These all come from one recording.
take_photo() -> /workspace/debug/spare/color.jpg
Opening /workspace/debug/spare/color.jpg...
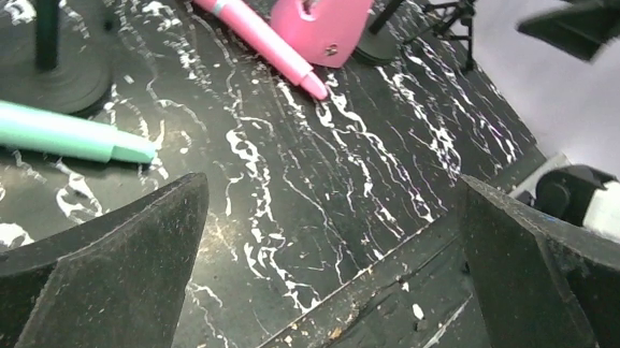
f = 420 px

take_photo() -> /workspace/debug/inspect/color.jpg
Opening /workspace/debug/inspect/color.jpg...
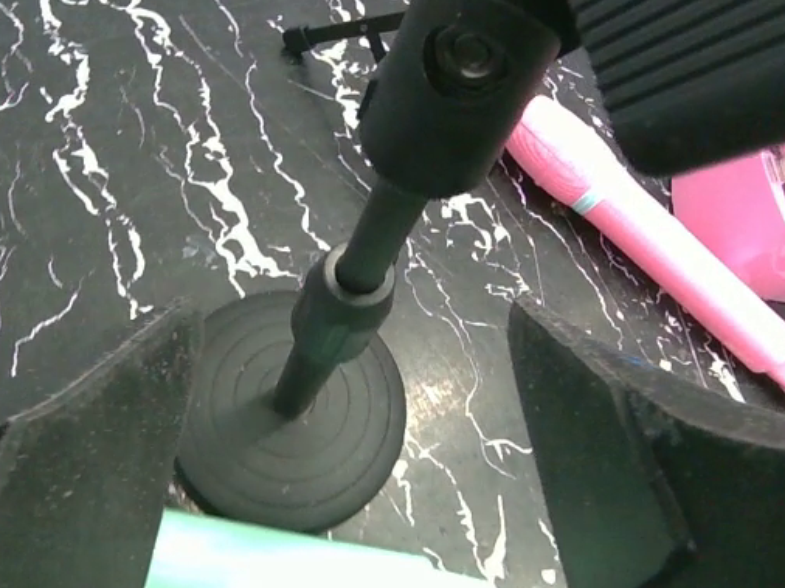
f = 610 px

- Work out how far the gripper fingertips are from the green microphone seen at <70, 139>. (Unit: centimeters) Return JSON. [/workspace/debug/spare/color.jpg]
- {"estimate_cm": 28.9}
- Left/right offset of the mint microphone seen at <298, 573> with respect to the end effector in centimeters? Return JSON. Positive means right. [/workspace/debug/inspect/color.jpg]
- {"right_cm": -2.1}
